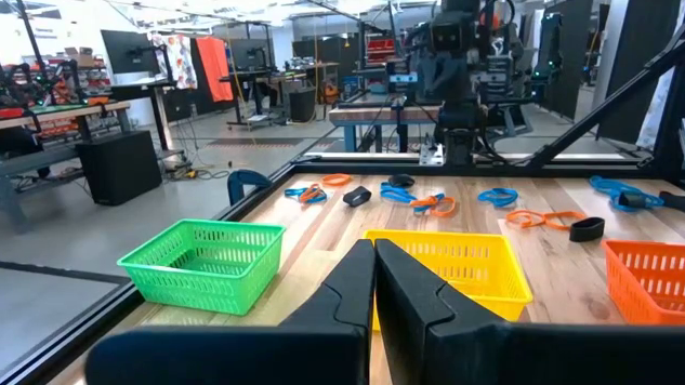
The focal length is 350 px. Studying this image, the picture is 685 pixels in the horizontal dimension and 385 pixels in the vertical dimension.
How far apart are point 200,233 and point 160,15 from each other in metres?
4.05

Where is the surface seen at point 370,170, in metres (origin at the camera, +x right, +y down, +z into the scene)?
(0.062, -0.049, 0.773)

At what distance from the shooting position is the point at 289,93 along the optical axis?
190.86 inches

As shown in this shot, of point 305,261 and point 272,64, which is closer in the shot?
point 305,261

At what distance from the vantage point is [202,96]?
4789 mm

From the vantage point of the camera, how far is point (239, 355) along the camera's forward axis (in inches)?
1.38

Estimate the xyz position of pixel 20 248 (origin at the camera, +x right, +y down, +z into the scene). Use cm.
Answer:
(-227.1, 39.3, 245.3)

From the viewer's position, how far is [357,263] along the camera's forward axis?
8.5 centimetres

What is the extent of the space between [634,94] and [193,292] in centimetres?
76.4

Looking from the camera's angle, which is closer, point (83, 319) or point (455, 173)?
point (83, 319)

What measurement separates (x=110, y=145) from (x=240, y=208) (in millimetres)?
3135

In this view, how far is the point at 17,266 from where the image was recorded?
87.33 inches

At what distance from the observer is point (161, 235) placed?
42.4cm

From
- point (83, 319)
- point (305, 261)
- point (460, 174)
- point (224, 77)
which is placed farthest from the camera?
point (224, 77)

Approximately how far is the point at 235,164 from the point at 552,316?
386.3 cm

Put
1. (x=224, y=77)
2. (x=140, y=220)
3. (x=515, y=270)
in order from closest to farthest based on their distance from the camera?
1. (x=515, y=270)
2. (x=140, y=220)
3. (x=224, y=77)

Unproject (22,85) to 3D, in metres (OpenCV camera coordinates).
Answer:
(-2.354, -0.783, 2.572)

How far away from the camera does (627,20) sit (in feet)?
10.85

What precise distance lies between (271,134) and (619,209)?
4.75m

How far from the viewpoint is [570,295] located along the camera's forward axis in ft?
1.17

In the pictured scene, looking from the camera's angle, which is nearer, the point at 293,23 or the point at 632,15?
the point at 632,15

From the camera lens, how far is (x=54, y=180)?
324.6 centimetres

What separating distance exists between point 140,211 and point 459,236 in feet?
10.57
